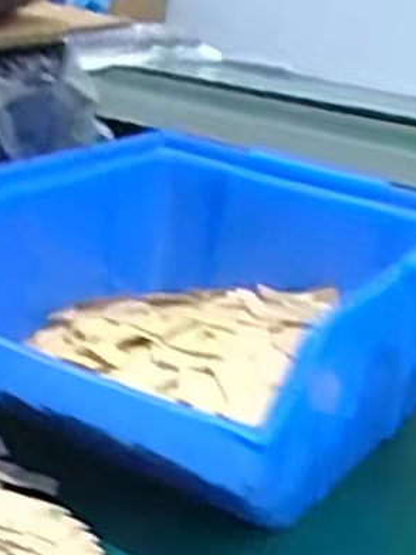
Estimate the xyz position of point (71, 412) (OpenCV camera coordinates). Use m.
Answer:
(-0.034, 0.034, 0.242)

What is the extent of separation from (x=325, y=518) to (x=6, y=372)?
0.361 feet

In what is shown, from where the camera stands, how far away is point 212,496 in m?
0.240

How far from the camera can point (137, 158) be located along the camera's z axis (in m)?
0.338

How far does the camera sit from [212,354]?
0.272 metres

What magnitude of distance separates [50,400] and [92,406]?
1.7cm

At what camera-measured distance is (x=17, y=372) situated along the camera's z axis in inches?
9.63

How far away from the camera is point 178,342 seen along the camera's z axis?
10.83 inches

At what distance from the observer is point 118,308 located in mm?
291

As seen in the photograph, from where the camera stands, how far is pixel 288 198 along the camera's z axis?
1.106ft

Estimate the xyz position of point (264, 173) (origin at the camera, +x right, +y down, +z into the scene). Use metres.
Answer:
(0.019, -0.034, 0.339)

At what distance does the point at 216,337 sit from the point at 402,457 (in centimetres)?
7.1

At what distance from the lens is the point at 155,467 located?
0.805ft

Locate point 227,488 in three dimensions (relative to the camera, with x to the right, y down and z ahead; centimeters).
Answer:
(0.5, 5.1, 23.4)

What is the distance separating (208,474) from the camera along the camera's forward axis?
0.231 m
